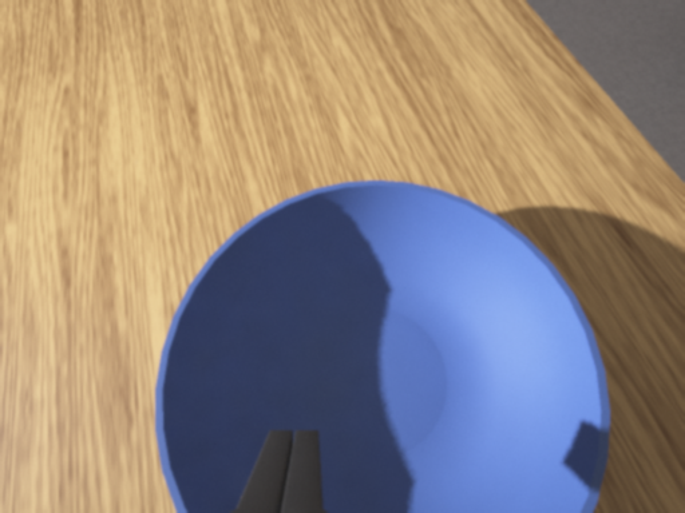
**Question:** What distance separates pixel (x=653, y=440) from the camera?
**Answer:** I'd estimate 18 cm.

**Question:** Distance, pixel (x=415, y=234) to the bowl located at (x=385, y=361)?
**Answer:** Estimated: 6 cm.

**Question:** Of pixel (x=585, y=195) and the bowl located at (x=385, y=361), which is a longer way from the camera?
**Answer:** Pixel (x=585, y=195) is farther.

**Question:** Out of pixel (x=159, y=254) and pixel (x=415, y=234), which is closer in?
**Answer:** Pixel (x=415, y=234) is closer to the camera.

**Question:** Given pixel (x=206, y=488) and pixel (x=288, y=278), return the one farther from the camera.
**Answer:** It's pixel (x=288, y=278).

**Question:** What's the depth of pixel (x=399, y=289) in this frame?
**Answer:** Somewhere near 21 cm.

